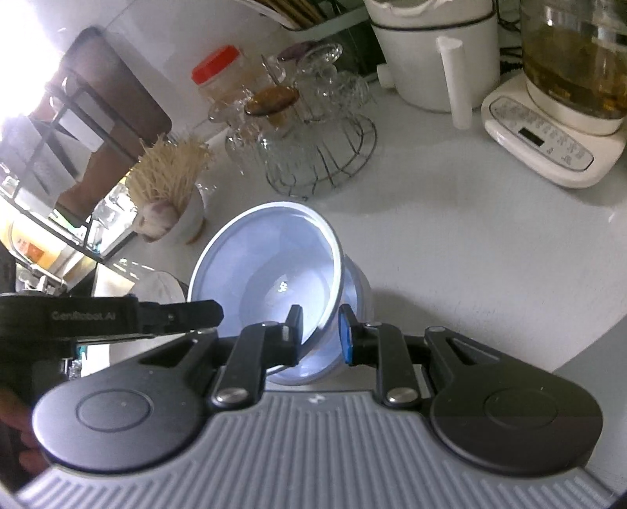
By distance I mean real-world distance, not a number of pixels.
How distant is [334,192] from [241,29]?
35.6cm

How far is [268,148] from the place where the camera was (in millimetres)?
305

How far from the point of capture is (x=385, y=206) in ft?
1.016

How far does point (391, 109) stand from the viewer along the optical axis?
38.3 cm

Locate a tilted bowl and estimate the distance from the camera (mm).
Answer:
[270, 274], 189 mm

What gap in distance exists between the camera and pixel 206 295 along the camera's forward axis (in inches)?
6.92

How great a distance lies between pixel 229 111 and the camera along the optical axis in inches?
12.08

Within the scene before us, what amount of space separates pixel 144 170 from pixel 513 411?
47.7cm

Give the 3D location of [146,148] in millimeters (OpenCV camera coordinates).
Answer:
(-274, -145, 384)

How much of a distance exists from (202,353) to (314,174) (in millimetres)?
309

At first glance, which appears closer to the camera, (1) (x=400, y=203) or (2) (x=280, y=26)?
(1) (x=400, y=203)

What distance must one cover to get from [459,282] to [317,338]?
0.574 ft

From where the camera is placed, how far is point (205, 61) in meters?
0.398

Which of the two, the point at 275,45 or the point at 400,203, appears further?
the point at 275,45

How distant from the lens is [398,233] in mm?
287

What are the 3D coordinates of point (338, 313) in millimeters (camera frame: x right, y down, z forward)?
(9, 33, 124)

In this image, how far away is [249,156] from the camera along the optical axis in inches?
13.29

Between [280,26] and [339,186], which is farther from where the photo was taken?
[280,26]
